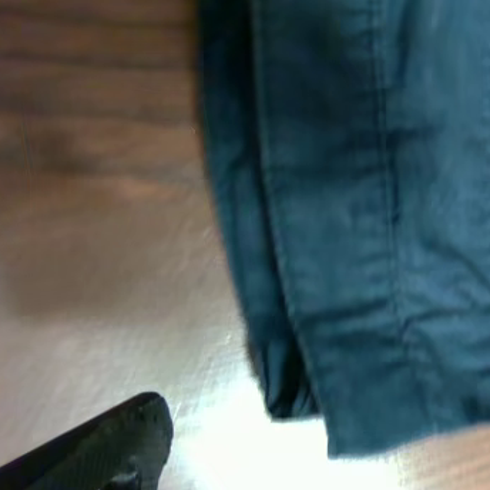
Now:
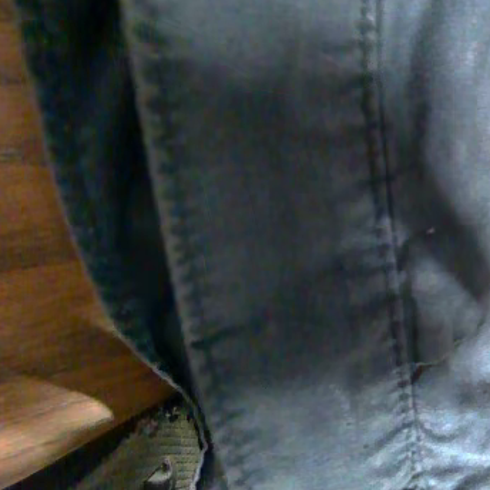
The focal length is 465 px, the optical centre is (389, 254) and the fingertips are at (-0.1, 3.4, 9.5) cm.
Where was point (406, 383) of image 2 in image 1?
[389, 222]
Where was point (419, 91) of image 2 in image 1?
[404, 41]
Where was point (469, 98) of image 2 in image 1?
[433, 46]
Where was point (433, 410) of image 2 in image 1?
[407, 246]
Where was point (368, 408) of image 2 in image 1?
[363, 231]
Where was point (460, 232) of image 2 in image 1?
[429, 133]
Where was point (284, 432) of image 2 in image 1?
[311, 230]
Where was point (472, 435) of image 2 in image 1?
[435, 275]
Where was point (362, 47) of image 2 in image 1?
[368, 13]
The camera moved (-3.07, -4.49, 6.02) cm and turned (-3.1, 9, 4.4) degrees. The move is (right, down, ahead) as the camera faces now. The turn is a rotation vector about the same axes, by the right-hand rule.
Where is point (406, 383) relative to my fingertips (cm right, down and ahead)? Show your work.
Same point in image 1: (389, 222)
Lens distortion: small
Corrected for the turn = (389, 222) rotated by (3.1, -9, -4.4) degrees = (312, 199)
Shift in y = 199 − 383 = -184 px
Pixels from centre = 199 − 254 = -55 px
Depth = (focal length × move down − pixels from centre × move ahead) / shift = (465 × (-4.49) − (-55) × 6.02) / (-184) = (-2087.85 − (-331.1)) / (-184) = -1756.75 / (-184) = 9.5 cm
Right of the camera = (x − centre x) × depth / focal length = (406 − 389) × 9.5 / 465 = 0.3 cm
Down from the camera = (y − centre y) × depth / focal length = (383 − 254) × 9.5 / 465 = 2.6 cm
From the fingertips = (right, down, depth) − fingertips = (0.3, 2.6, 9.5) − (-0.1, 3.4, 9.5) = (0.4, -0.8, 0.0) cm
Would the fingertips close on that exact spot? yes
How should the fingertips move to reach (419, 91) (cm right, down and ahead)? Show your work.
Same point in image 1: (404, 41)
Lens distortion: small
Corrected for the turn = (404, 41) rotated by (3.1, -9, -4.4) degrees = (312, 10)
Shift in x = 312 − 419 = -107 px
Pixels from centre = 312 − 389 = -77 px
Depth = (focal length × move right − pixels from centre × move ahead) / shift = (465 × (-3.07) − (-77) × 6.02) / (-107) = (-1427.55 − (-463.54)) / (-107) = -964.01 / (-107) = 9.0 cm
Right of the camera = (x − centre x) × depth / focal length = (419 − 389) × 9.0 / 465 = 0.6 cm
Down from the camera = (y − centre y) × depth / focal length = (91 − 254) × 9.0 / 465 = -3.2 cm
From the fingertips = (right, down, depth) − fingertips = (0.6, -3.2, 9.0) − (-0.1, 3.4, 9.5) = (0.7, -6.6, -0.5) cm
Would the fingertips close on that exact spot? no
